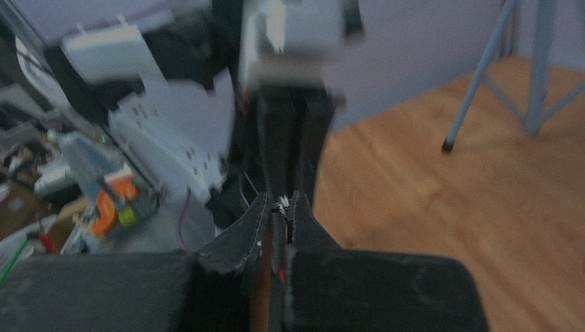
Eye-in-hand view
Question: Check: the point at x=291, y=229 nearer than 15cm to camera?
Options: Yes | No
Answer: Yes

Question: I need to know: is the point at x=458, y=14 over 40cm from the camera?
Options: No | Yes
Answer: Yes

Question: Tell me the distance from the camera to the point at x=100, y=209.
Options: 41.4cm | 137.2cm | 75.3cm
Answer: 75.3cm

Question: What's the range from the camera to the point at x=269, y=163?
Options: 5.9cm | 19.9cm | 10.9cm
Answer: 19.9cm

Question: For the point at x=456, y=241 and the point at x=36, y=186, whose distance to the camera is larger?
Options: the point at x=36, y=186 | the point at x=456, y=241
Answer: the point at x=36, y=186

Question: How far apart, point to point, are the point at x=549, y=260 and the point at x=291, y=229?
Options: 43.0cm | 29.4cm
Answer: 43.0cm

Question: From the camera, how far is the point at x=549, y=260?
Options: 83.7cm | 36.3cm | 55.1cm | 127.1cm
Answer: 36.3cm

